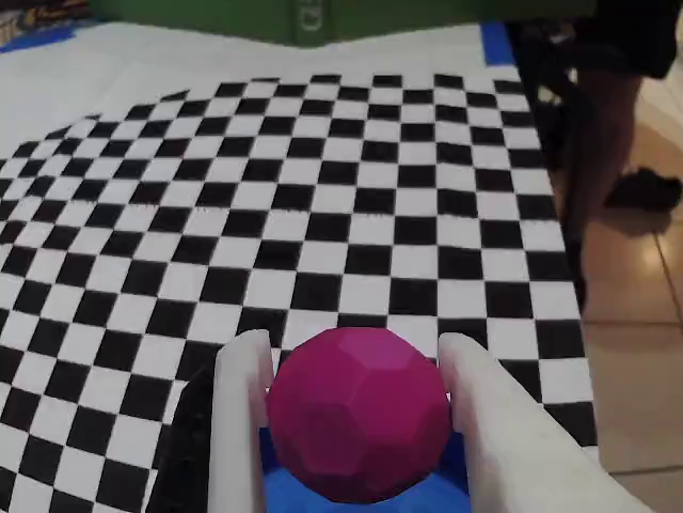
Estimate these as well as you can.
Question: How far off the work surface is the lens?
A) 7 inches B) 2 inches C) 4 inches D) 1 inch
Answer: A

